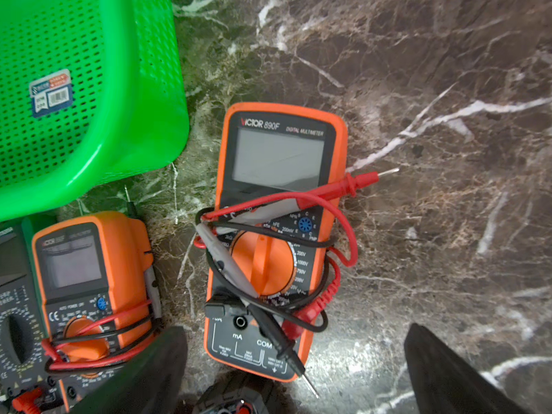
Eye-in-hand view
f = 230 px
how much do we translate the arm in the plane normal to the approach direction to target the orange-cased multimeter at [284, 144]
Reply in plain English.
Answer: Shift it 7 mm left and 56 mm up.
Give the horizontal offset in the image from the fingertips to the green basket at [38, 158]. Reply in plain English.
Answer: Best guess: 264 mm left.
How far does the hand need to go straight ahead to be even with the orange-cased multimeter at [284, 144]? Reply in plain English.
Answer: Roughly 85 mm ahead of the tips.
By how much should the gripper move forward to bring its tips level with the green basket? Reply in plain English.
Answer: 169 mm more.
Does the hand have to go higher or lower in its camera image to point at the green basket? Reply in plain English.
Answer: The gripper should go up.
